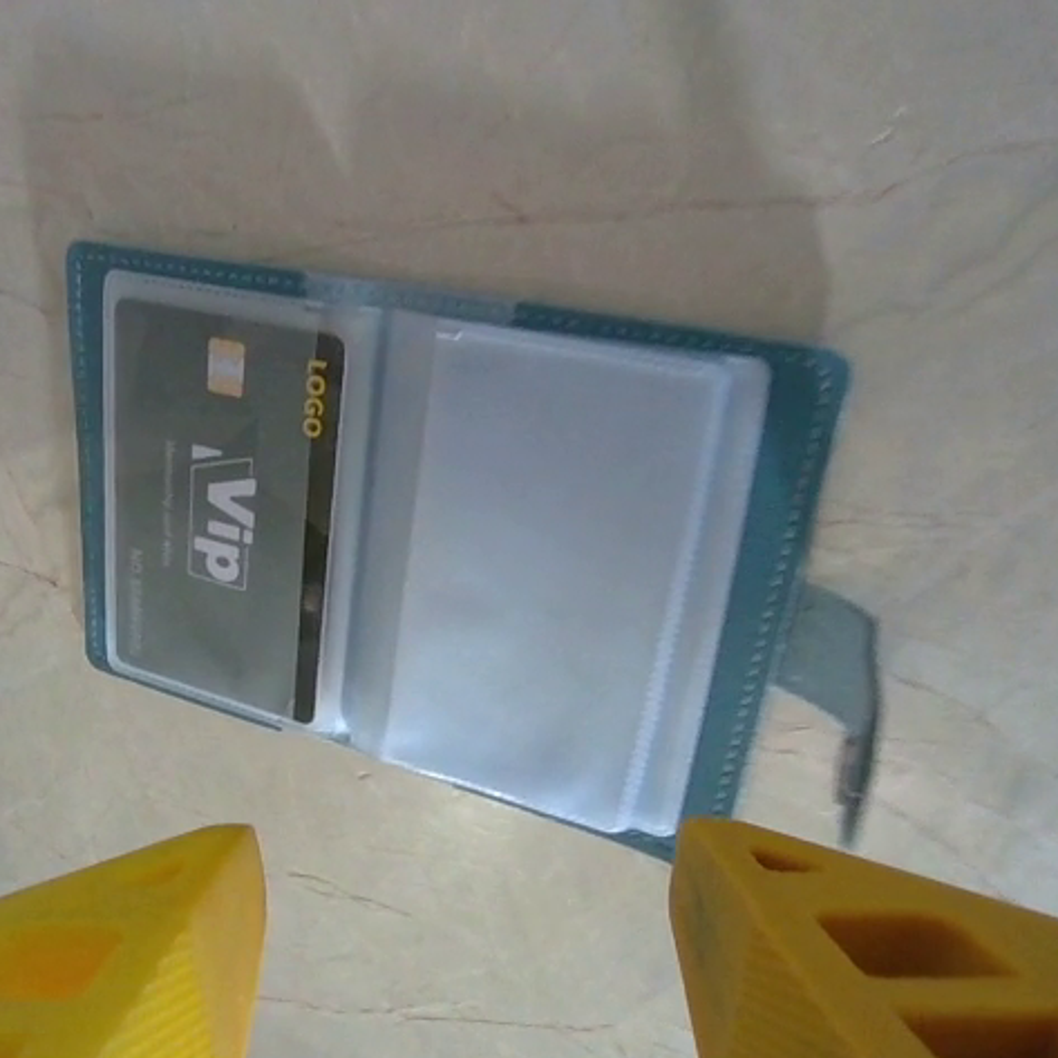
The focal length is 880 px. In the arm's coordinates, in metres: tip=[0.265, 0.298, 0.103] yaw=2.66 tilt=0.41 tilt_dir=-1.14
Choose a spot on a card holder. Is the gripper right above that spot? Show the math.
Card holder: pixel (517, 549)
Where the gripper would land: (601, 639)
Gap right in the image: about -0.016 m
Gap up in the image: about 0.018 m
Image right, in the arm's axes = (cos(yaw), sin(yaw)) = (cos(2.66), sin(2.66)) = (-0.886, 0.463)
Image up, in the arm's axes = (-sin(yaw), cos(yaw)) = (-0.463, -0.886)
Move = gap right * image right + gap up * image up = -0.016 * (-0.886, 0.463) + 0.018 * (-0.463, -0.886) = (0.006, -0.023) m
Target = tip + move = (0.265, 0.298) + (0.006, -0.023) = (0.271, 0.275) m
Distance to move = sqrt(0.006^2 + (-0.023)^2) = 0.024 m
Lined up (within 0.02 m)? 0.024 >= 0.02, so no
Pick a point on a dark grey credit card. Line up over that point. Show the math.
Dark grey credit card: pixel (224, 401)
Where the gripper would land: (601, 639)
Gap right in the image: about -0.077 m
Gap up in the image: about 0.046 m
Image right, in the arm's axes = (cos(yaw), sin(yaw)) = (cos(2.66), sin(2.66)) = (-0.886, 0.463)
Image up, in the arm's axes = (-sin(yaw), cos(yaw)) = (-0.463, -0.886)
Move = gap right * image right + gap up * image up = -0.077 * (-0.886, 0.463) + 0.046 * (-0.463, -0.886) = (0.047, -0.076) m
Target = tip + move = (0.265, 0.298) + (0.047, -0.076) = (0.312, 0.222) m
Distance to move = sqrt(0.047^2 + (-0.076)^2) = 0.089 m
Lined up before the move (within 0.02 m)? 0.089 >= 0.02, so no
